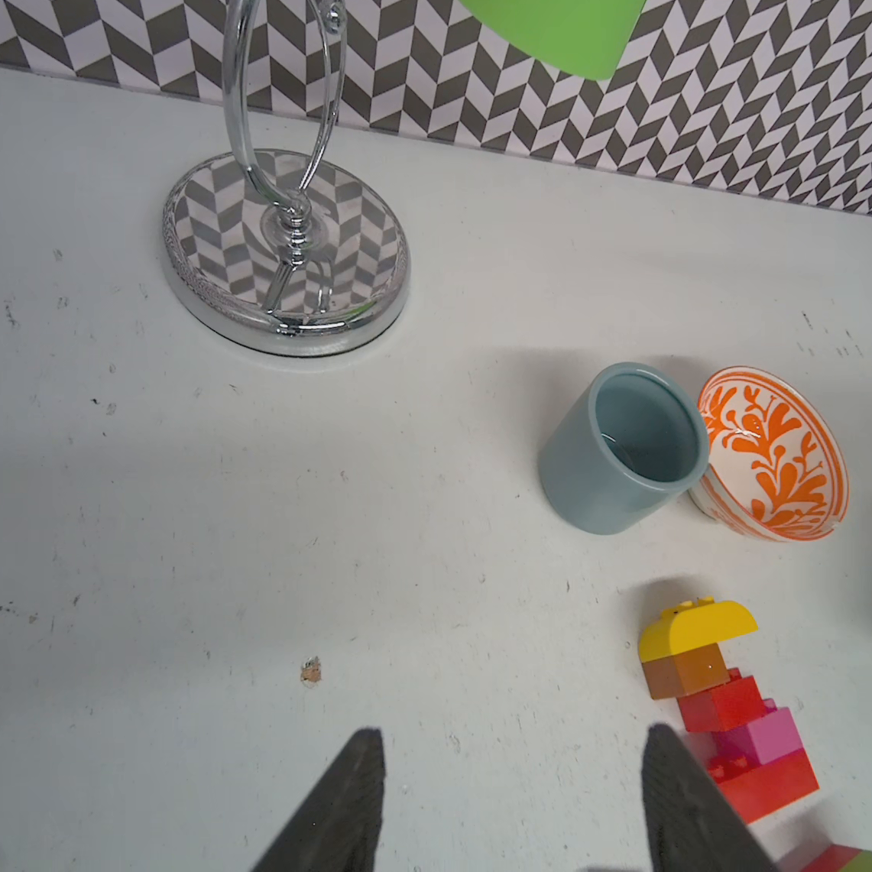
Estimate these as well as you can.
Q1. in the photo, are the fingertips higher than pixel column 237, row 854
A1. yes

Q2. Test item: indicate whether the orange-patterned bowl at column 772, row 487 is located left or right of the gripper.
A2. right

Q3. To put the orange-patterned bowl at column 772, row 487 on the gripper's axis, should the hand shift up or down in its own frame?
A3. down

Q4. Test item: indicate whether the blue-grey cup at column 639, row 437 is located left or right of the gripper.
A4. right

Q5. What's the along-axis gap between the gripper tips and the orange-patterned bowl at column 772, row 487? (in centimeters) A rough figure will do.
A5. around 25 cm

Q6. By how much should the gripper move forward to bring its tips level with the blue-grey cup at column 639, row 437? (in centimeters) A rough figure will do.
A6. around 23 cm

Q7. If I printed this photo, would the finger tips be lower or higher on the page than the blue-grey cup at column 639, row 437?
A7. lower

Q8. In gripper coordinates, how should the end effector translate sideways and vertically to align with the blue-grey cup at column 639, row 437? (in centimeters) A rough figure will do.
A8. right: 9 cm, down: 5 cm

